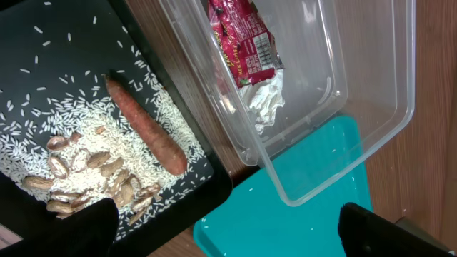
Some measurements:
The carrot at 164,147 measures 20 millimetres across.
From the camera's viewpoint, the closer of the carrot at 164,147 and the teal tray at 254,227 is the carrot.
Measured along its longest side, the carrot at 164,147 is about 119 millimetres.
